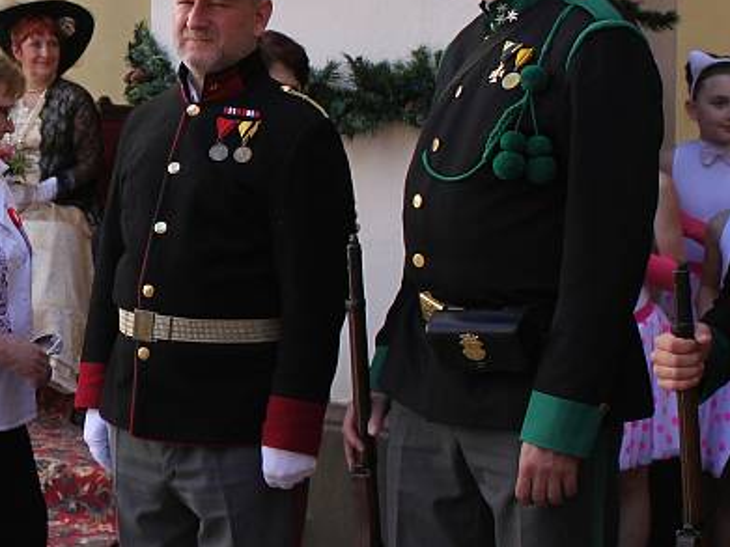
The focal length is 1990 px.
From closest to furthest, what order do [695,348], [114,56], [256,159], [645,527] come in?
[695,348] → [256,159] → [645,527] → [114,56]

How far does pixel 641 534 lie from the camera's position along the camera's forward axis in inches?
210

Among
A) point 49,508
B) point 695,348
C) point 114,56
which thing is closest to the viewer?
point 695,348

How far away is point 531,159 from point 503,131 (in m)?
0.07

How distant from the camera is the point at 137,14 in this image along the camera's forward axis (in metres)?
10.3

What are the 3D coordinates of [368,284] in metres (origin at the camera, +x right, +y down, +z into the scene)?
(0.01, 0.03, 5.31)

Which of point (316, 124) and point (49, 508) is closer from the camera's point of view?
point (316, 124)

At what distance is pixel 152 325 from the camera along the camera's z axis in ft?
13.0

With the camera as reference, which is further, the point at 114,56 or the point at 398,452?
the point at 114,56

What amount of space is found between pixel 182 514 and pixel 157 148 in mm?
747

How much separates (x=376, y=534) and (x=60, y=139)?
4.59 meters

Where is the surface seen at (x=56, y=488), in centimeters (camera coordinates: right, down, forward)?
(-113, 79, 731)

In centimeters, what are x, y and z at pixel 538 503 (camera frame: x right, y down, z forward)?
(29, 39, 341)

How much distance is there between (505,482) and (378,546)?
0.47 m

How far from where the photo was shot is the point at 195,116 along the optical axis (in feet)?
13.2

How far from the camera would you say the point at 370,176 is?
17.4 ft

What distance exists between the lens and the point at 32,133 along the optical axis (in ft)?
26.7

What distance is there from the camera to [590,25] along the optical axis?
344cm

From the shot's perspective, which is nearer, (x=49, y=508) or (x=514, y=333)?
(x=514, y=333)

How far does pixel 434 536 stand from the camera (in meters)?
3.62

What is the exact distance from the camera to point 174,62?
5.46 meters

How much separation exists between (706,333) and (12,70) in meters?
1.98

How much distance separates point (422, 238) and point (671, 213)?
169 centimetres
